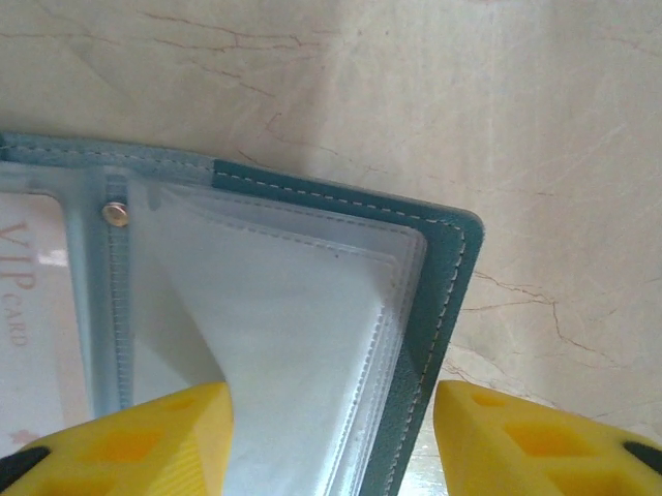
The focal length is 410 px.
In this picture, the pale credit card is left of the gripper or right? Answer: left
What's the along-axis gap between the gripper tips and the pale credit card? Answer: ~10 millimeters
